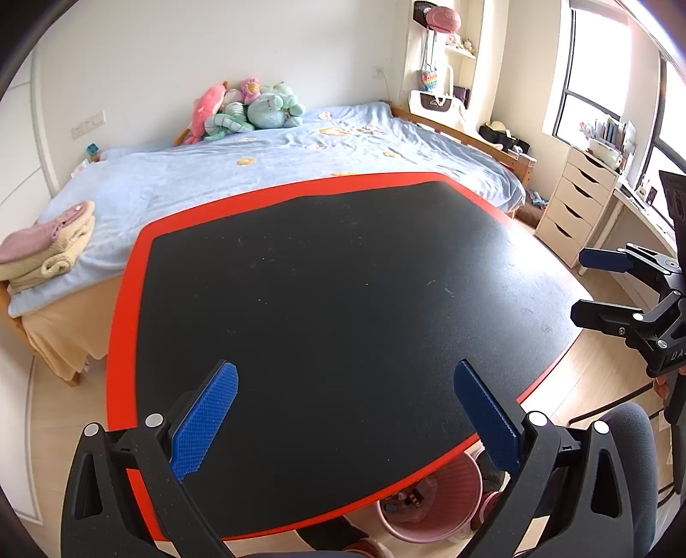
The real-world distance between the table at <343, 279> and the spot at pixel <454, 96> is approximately 199.8 centimetres.
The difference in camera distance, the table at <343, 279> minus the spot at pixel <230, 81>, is -67.3 centimetres.
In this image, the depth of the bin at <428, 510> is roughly 43.7 centimetres.
